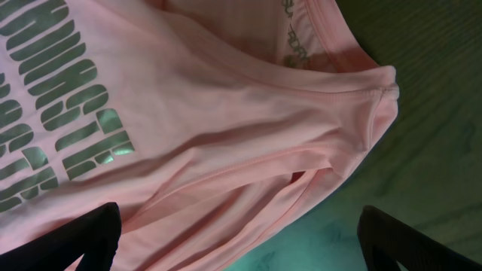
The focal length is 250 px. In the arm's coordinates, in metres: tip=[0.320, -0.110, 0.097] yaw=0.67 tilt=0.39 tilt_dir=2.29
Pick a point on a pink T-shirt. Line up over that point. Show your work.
Pink T-shirt: at (163, 121)
Where the gripper would land: (241, 173)
Gap right in the picture ≈ -0.065 m
Gap up in the picture ≈ 0.041 m
Picture right, in the arm's axes = (cos(yaw), sin(yaw)) = (cos(0.67), sin(0.67)) = (0.784, 0.621)
Picture up, in the arm's axes = (-sin(yaw), cos(yaw)) = (-0.621, 0.784)
Move = gap right * picture right + gap up * picture up = -0.065 * (0.784, 0.621) + 0.041 * (-0.621, 0.784) = (-0.076, -0.008) m
New position = tip + move = (0.320, -0.110) + (-0.076, -0.008) = (0.244, -0.118) m
Distance to move = sqrt((-0.076)^2 + (-0.008)^2) = 0.076 m
Already lined up (within 0.02 m)? 0.076 >= 0.02, so no
